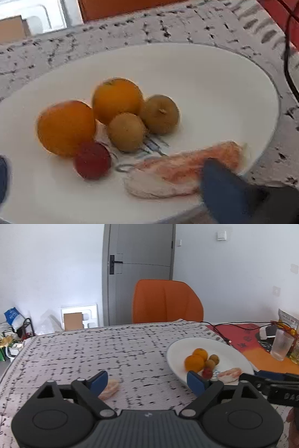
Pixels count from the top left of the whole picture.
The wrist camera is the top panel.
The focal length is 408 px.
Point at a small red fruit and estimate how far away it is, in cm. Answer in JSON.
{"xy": [92, 160], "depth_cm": 24.3}
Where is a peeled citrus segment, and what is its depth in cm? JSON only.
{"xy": [186, 167], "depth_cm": 20.8}
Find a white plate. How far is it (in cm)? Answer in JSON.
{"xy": [227, 88], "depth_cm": 27.2}
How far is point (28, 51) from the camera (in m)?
0.499
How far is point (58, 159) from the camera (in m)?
0.277
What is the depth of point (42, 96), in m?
0.319
